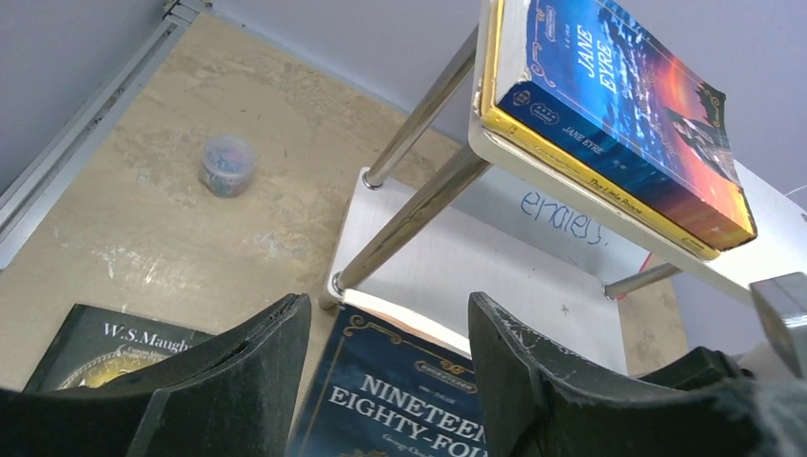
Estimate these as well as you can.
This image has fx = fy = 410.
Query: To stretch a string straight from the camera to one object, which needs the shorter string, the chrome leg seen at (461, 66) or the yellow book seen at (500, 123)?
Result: The yellow book.
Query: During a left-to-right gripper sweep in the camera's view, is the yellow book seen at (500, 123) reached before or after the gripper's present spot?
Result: After.
